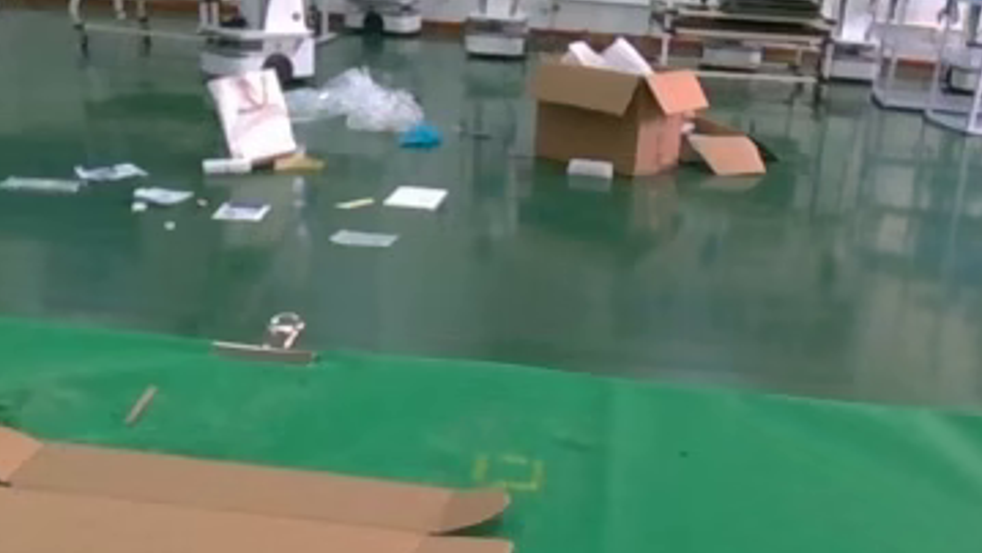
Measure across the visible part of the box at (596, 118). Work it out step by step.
True span ≈ 56.9 cm
Edges: (537, 114), (681, 126)
Span in pixels = √((681 - 537)² + (126 - 114)²) = 144 px
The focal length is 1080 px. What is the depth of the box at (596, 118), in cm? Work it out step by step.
Depth = focal length · true span / span in pixels = 1080 · 56.9 / 144 = 426.8 cm
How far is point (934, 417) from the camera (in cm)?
74.3
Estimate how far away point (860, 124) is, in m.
5.159
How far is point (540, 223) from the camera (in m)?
3.616
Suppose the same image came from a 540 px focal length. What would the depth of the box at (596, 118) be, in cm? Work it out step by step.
Depth = focal length · true span / span in pixels = 540 · 56.9 / 144 = 213.4 cm
